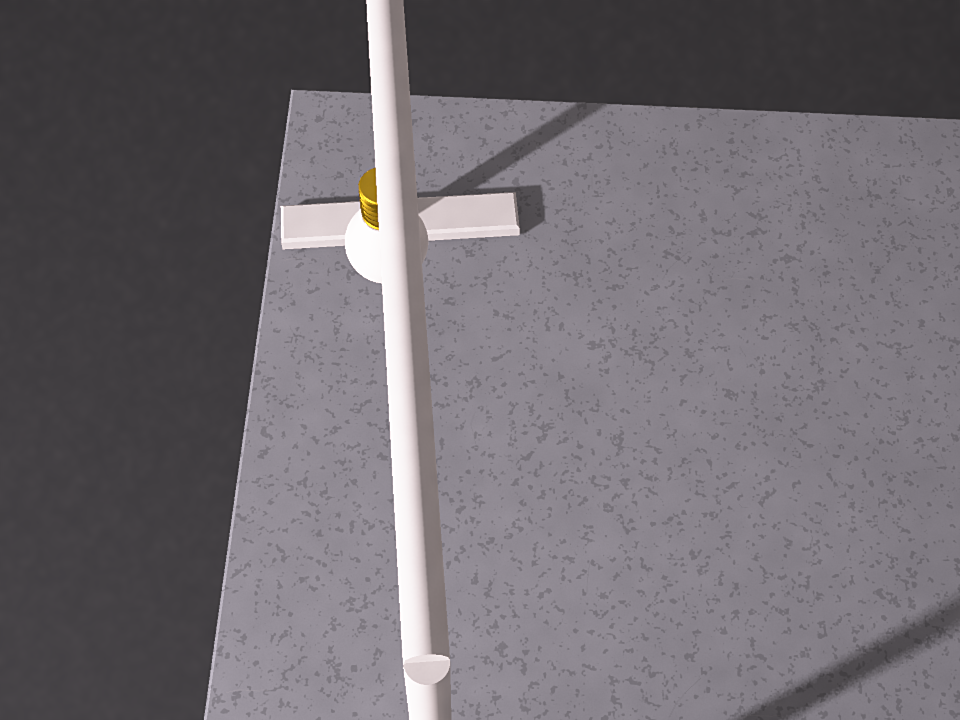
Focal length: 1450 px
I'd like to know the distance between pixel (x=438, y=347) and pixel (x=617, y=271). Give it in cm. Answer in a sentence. I get 13.3 cm.
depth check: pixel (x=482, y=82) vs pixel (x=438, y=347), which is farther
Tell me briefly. Farther: pixel (x=482, y=82)
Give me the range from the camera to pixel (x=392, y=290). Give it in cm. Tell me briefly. Approximately 46.3 cm.
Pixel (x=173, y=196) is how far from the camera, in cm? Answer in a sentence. I'd say 213.3 cm.
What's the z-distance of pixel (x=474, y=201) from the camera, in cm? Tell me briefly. 98.2 cm from the camera.
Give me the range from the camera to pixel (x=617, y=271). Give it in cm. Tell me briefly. Close to 97.1 cm.
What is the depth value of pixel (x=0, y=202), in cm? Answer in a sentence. Pixel (x=0, y=202) sits about 212.5 cm away.
